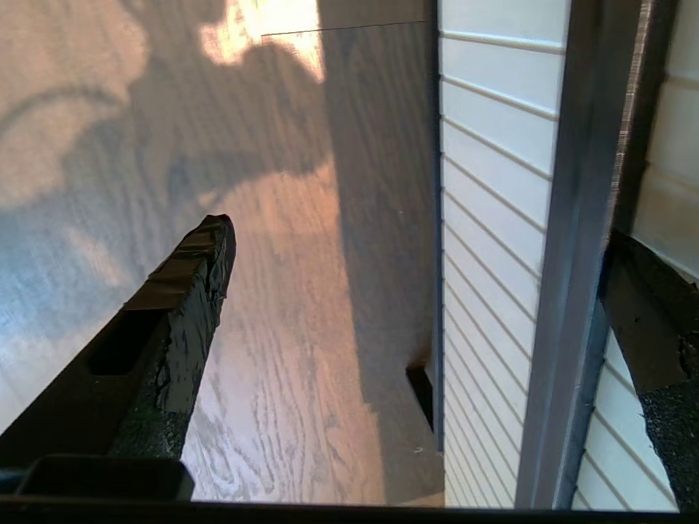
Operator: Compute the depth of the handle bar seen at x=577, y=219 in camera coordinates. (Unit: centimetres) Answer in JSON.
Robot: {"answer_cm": 13.1}
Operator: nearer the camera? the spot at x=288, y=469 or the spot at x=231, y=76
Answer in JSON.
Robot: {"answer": "spot at x=231, y=76"}
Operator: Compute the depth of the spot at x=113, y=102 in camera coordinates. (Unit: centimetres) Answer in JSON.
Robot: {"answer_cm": 32.7}
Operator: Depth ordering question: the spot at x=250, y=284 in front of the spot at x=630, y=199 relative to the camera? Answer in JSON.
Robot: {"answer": false}
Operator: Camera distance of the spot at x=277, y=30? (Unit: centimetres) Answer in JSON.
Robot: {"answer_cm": 32.5}
